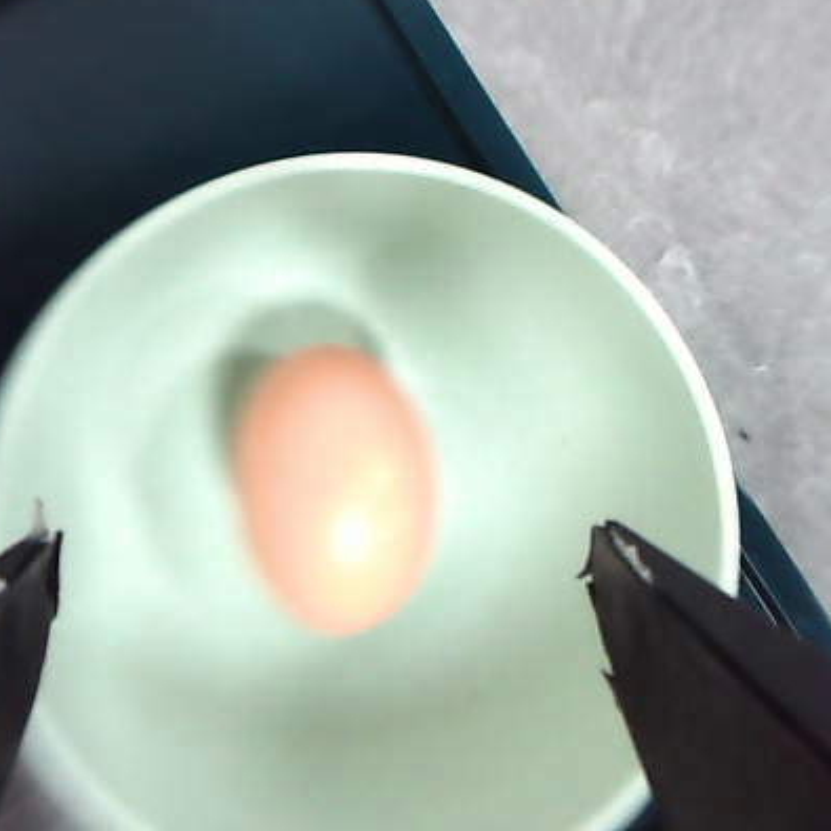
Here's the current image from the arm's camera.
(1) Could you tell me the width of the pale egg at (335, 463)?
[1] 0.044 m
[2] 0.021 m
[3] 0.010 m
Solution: 1
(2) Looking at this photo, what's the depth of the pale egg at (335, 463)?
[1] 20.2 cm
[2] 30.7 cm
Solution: 1
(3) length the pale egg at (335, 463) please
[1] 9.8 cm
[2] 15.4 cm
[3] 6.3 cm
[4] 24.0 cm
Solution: 3
